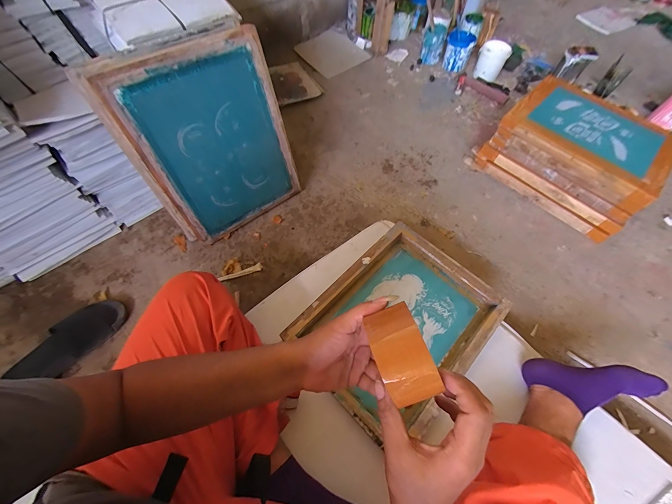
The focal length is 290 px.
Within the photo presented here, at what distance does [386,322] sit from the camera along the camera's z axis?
0.988 ft

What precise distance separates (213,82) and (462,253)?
813mm

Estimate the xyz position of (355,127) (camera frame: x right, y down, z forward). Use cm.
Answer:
(7.6, -49.4, 114.8)

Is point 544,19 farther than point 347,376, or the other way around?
point 544,19

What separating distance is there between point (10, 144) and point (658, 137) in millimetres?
1648

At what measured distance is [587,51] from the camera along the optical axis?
1123 mm

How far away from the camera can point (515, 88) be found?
1.230 metres

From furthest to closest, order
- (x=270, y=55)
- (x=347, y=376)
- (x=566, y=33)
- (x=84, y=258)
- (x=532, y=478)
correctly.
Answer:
1. (x=566, y=33)
2. (x=270, y=55)
3. (x=84, y=258)
4. (x=532, y=478)
5. (x=347, y=376)

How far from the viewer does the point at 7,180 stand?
0.643 m

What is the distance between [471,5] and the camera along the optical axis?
1.304 m

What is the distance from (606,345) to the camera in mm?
756

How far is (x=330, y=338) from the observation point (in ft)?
1.048

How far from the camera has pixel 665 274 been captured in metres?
0.848

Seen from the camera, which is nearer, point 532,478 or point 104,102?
point 532,478

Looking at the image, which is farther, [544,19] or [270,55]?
[544,19]

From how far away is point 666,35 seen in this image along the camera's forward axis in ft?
4.526

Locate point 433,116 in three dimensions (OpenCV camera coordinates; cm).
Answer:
(40.1, -55.3, 118.2)

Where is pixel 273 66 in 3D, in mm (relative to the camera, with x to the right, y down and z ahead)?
(-275, -823, 1281)

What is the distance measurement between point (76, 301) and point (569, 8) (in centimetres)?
249.5

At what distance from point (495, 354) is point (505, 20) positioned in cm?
170.9

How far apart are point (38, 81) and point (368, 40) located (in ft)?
4.125

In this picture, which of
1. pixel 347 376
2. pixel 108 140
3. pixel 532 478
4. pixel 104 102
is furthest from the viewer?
pixel 108 140

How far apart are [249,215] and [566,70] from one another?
138.7cm
